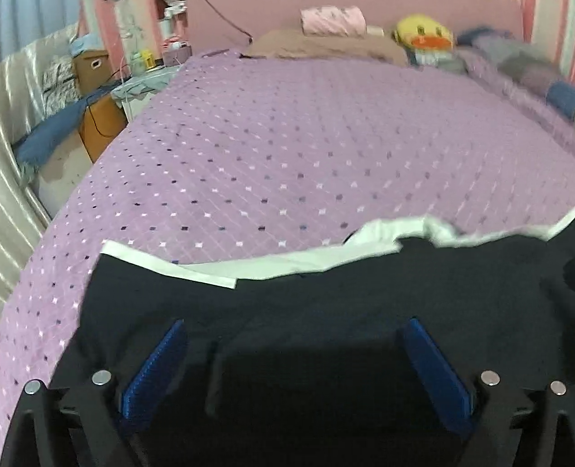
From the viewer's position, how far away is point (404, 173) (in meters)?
0.381

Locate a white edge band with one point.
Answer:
(277, 263)

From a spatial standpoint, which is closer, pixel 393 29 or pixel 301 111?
pixel 301 111

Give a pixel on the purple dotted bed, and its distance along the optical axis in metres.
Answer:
(316, 149), 0.435 metres

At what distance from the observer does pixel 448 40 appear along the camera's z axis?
914 millimetres

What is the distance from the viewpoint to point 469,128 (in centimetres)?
48.9

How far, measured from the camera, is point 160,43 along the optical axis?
49.29 inches

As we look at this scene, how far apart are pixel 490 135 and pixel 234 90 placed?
2.096 feet

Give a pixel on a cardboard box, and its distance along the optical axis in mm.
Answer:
(91, 63), 1085 mm

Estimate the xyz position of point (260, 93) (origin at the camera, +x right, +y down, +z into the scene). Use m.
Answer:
(-0.066, -0.348, 0.634)

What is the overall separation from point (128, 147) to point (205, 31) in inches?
42.34

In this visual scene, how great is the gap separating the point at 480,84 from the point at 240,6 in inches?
45.12

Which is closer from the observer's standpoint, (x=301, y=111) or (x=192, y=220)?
(x=192, y=220)

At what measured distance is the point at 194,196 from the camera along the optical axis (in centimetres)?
37.9

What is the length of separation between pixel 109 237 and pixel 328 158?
345 mm

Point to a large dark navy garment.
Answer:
[340, 307]

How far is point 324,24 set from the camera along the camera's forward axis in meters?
0.976

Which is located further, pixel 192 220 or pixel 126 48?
pixel 126 48

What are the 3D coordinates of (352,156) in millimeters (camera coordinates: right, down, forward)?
(100, -120, 415)

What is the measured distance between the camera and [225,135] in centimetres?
49.1

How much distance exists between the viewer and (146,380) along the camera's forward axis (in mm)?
75
